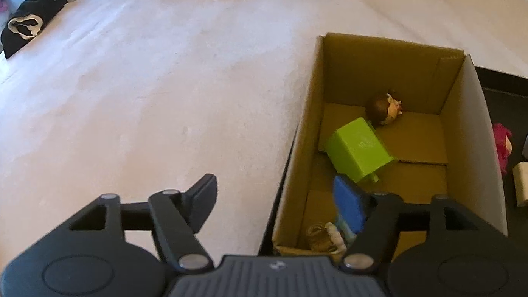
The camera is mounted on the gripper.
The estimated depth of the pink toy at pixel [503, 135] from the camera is 22.5 cm.
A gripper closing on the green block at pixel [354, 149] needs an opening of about 4.4 cm.
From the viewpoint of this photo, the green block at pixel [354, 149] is 21.9 cm away.
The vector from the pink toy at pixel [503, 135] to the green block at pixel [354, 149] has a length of 17.7 cm.
